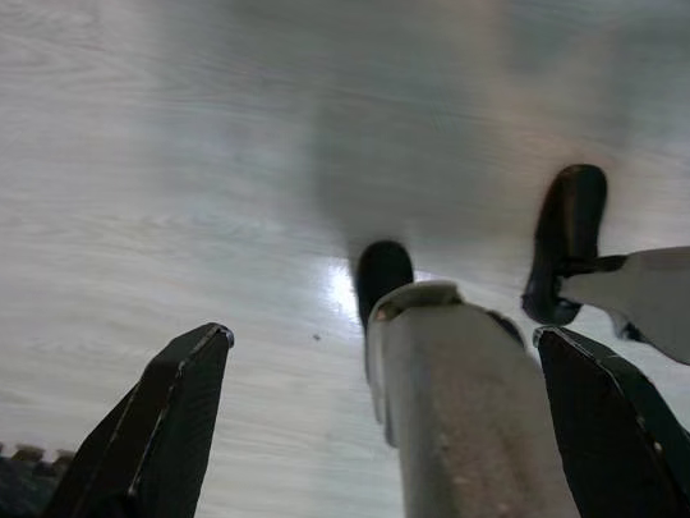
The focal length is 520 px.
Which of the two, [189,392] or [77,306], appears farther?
[77,306]

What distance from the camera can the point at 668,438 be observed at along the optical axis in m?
0.071

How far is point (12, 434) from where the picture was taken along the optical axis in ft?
2.357

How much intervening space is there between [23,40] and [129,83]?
0.124 meters

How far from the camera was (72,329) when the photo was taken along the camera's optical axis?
0.667m

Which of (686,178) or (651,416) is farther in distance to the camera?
(686,178)

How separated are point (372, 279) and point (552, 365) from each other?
0.506m

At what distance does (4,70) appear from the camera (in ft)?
1.961

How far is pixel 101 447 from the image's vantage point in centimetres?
7.0

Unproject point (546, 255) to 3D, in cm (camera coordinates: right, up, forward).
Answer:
(23.8, 0.4, 61.1)

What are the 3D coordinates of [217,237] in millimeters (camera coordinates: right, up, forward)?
(-153, 26, 629)

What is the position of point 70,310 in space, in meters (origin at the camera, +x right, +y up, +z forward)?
(-0.348, -0.065, 0.661)

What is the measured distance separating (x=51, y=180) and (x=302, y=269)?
31.4cm

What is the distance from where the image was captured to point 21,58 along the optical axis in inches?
23.39

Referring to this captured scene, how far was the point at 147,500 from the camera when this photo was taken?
68 mm

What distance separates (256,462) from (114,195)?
397mm

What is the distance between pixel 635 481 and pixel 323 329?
591 mm

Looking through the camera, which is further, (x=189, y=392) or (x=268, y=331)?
(x=268, y=331)

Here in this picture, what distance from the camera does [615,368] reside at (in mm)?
84

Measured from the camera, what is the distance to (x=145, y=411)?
0.246ft

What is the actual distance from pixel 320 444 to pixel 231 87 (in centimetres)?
46.8
